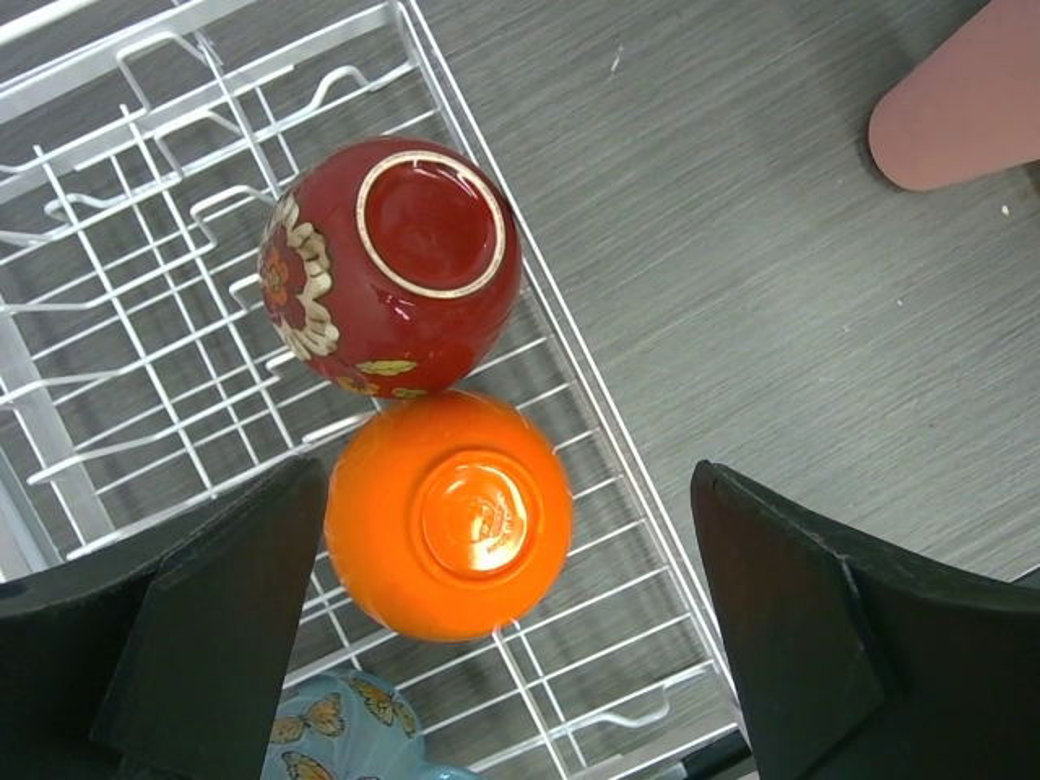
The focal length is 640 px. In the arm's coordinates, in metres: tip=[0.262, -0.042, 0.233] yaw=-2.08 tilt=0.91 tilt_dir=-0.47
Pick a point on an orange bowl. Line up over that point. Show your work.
Orange bowl: at (449, 496)
Going straight down, the gripper lands at: (521, 445)
Gap right in the picture ≈ -0.028 m
Gap up in the picture ≈ -0.019 m
Picture right, in the arm's axes = (cos(yaw), sin(yaw)) = (cos(-2.08), sin(-2.08)) = (-0.487, -0.873)
Picture up, in the arm's axes = (-sin(yaw), cos(yaw)) = (0.873, -0.487)
Move = gap right · picture right + gap up · picture up = -0.028 · (-0.487, -0.873) + (-0.019) · (0.873, -0.487) = (-0.003, 0.034) m
New position = tip + move = (0.262, -0.042) + (-0.003, 0.034) = (0.259, -0.008) m
Length of the move = √((-0.003)² + 0.034²) = 0.034 m
Lined up to begin with (within 0.02 m)? 0.034 ≥ 0.02, so no
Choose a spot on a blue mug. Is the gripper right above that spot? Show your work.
Blue mug: at (345, 727)
Going straight down, the gripper lands at: (521, 445)
Gap right in the picture ≈ -0.076 m
Gap up in the picture ≈ -0.123 m
Picture right, in the arm's axes = (cos(yaw), sin(yaw)) = (cos(-2.08), sin(-2.08)) = (-0.487, -0.873)
Picture up, in the arm's axes = (-sin(yaw), cos(yaw)) = (0.873, -0.487)
Move = gap right · picture right + gap up · picture up = -0.076 · (-0.487, -0.873) + (-0.123) · (0.873, -0.487) = (-0.070, 0.126) m
New position = tip + move = (0.262, -0.042) + (-0.070, 0.126) = (0.192, 0.084) m
Length of the move = √((-0.070)² + 0.126²) = 0.144 m
Lined up (within 0.02 m)? 0.144 ≥ 0.02, so no
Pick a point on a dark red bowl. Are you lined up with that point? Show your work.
Dark red bowl: at (392, 247)
Going straight down, the gripper lands at: (521, 445)
Gap right in the picture ≈ -0.045 m
Gap up in the picture ≈ 0.073 m
Picture right, in the arm's axes = (cos(yaw), sin(yaw)) = (cos(-2.08), sin(-2.08)) = (-0.487, -0.873)
Picture up, in the arm's axes = (-sin(yaw), cos(yaw)) = (0.873, -0.487)
Move = gap right · picture right + gap up · picture up = -0.045 · (-0.487, -0.873) + 0.073 · (0.873, -0.487) = (0.086, 0.004) m
New position = tip + move = (0.262, -0.042) + (0.086, 0.004) = (0.348, -0.038) m
Length of the move = √(0.086² + 0.004²) = 0.086 m
Lined up (within 0.02 m)? 0.086 ≥ 0.02, so no
